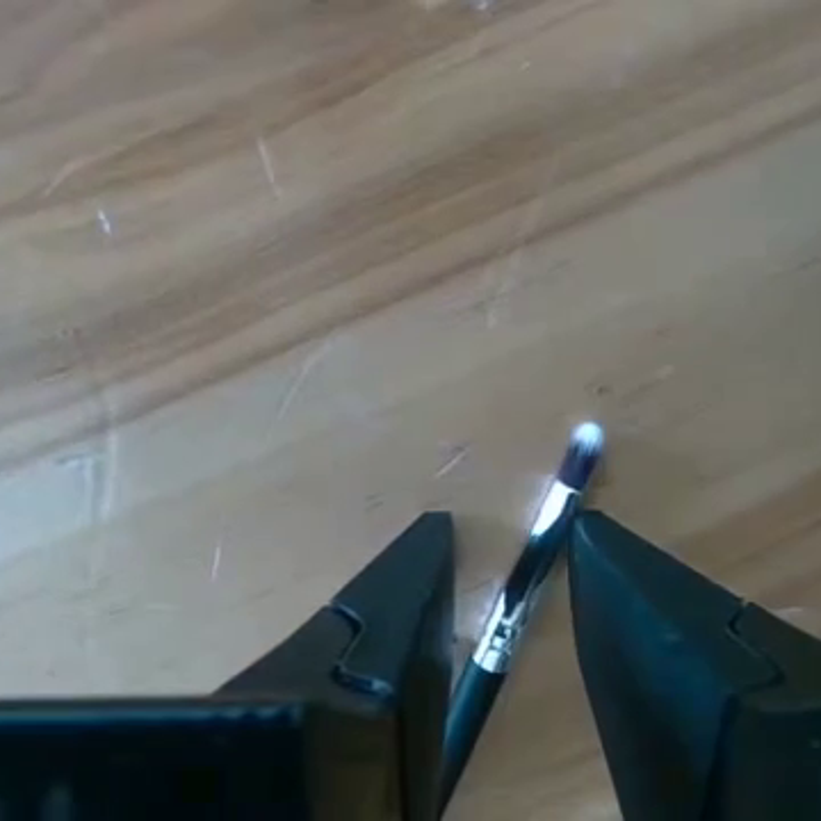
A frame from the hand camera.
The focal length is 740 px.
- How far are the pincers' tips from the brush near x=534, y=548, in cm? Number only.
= 0.3
